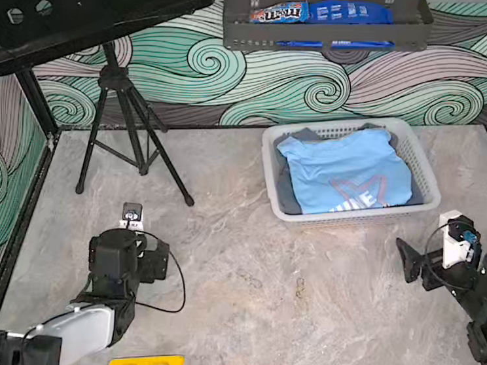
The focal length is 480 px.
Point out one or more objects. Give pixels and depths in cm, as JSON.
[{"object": "white plastic basket", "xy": [426, 194], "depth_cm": 100.8}]
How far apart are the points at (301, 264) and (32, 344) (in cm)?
62.0
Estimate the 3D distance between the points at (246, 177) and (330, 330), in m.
0.407
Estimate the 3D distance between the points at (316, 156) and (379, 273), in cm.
28.5
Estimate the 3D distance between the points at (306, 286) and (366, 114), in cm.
52.4
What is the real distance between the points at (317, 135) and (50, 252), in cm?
63.6
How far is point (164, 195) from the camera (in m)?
1.102
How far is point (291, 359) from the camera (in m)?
0.861
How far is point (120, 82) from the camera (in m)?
0.905
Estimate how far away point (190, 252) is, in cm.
100.3
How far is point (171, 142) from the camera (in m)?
1.216
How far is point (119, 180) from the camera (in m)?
1.122
